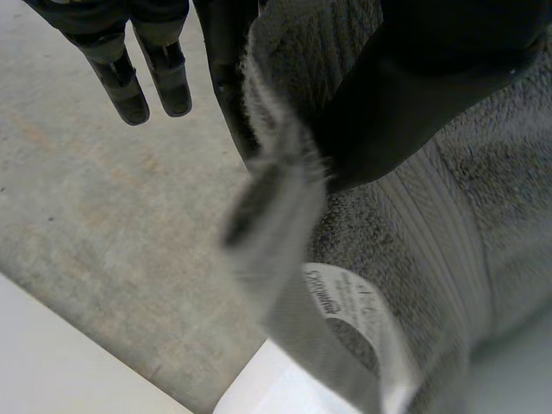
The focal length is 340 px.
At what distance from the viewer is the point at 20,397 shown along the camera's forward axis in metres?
0.47

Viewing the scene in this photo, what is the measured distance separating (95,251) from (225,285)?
25.5 cm

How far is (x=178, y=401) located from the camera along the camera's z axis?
66.6 centimetres

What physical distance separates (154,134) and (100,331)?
0.39 metres

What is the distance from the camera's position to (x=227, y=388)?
68.7 centimetres

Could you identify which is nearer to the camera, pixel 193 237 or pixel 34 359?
pixel 34 359

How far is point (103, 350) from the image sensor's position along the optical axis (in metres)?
0.63

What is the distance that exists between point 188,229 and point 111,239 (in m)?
0.14

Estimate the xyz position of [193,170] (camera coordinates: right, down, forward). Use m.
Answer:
(-0.166, -0.079, 0.678)

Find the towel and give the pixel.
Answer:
(431,260)

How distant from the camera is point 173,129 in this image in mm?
670

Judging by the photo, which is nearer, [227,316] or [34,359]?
[34,359]

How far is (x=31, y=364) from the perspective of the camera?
20.38 inches

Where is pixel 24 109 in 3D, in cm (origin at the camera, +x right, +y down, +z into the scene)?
(-45.9, -18.4, 61.0)

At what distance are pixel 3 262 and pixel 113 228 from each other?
19.2 cm

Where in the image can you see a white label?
(345, 302)

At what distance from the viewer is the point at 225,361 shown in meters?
0.69

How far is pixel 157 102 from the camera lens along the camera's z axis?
0.66 metres

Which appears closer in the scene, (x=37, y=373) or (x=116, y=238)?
(x=37, y=373)
